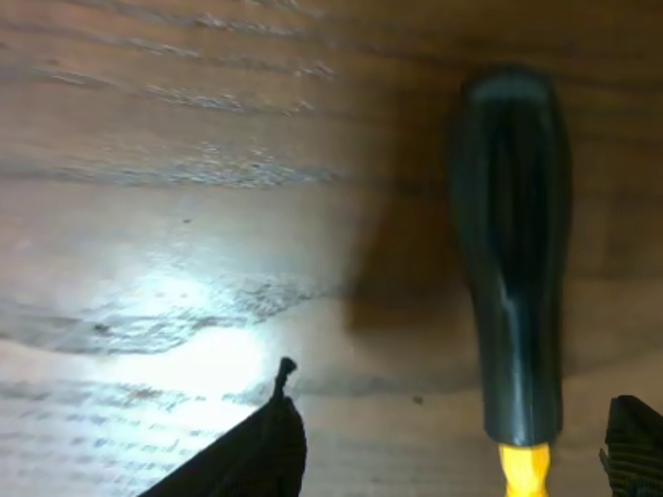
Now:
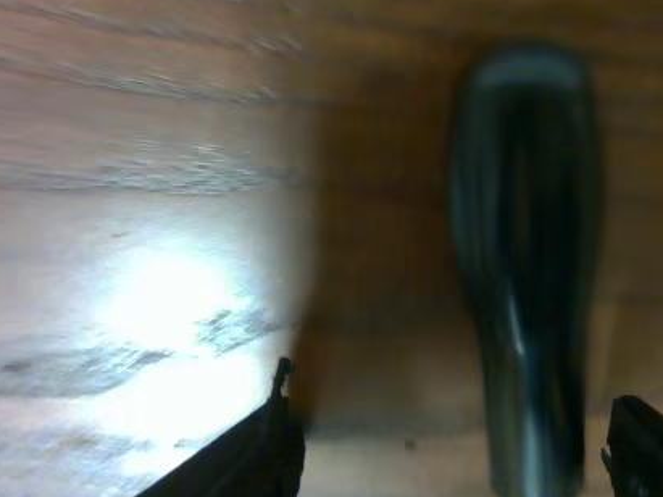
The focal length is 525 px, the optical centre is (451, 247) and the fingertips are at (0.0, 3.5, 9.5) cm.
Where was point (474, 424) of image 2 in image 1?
[472, 380]
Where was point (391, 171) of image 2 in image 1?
[402, 169]
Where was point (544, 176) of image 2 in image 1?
[520, 172]
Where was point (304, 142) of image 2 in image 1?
[334, 146]
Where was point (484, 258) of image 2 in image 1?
[478, 242]
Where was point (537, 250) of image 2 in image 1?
[517, 229]
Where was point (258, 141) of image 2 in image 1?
[299, 145]
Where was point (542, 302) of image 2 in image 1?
[523, 275]
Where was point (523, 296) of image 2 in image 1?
[508, 272]
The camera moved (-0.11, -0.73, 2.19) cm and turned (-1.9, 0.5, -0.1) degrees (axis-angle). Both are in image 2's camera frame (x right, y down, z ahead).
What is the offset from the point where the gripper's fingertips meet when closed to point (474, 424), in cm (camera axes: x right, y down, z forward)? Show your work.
Match in image 1: (472, 380)
Lens distortion: small
Without the rotation = (472, 380) rotated by (1.9, -0.5, 0.1) degrees = (467, 362)
Shift in y = 362 - 424 = -62 px
Pixels from centre = 362 - 247 = 115 px
Depth = (focal length * move down - pixels from centre * move ahead) / shift = (525 * (-0.73) - 115 * 2.19) / (-62) = (-383.25 - 251.85) / (-62) = -635.1 / (-62) = 10.2 cm
Right of the camera = (x - centre x) * depth / focal length = (474 - 451) * 10.2 / 525 = 0.4 cm
Down from the camera = (y - centre y) * depth / focal length = (424 - 247) * 10.2 / 525 = 3.4 cm
Offset = (right, down, depth) - fingertips = (0.4, 3.4, 10.2) - (0.0, 3.5, 9.5) = (0.4, -0.1, 0.7) cm
Between the fingers? maybe
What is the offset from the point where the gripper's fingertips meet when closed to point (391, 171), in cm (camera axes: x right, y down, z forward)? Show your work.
Match in image 1: (402, 169)
Lens distortion: small
Without the rotation = (402, 169) rotated by (1.9, -0.5, 0.1) degrees = (397, 151)
Shift in y = 151 - 171 = -20 px
Pixels from centre = 151 - 247 = -96 px
Depth = (focal length * move down - pixels from centre * move ahead) / shift = (525 * (-0.73) - (-96) * 2.19) / (-20) = (-383.25 - (-210.24)) / (-20) = -173.01 / (-20) = 8.7 cm
Right of the camera = (x - centre x) * depth / focal length = (391 - 451) * 8.7 / 525 = -1.0 cm
Down from the camera = (y - centre y) * depth / focal length = (171 - 247) * 8.7 / 525 = -1.3 cm
Offset = (right, down, depth) - fingertips = (-1.0, -1.3, 8.7) - (0.0, 3.5, 9.5) = (-1.0, -4.8, -0.8) cm
Between the fingers? no
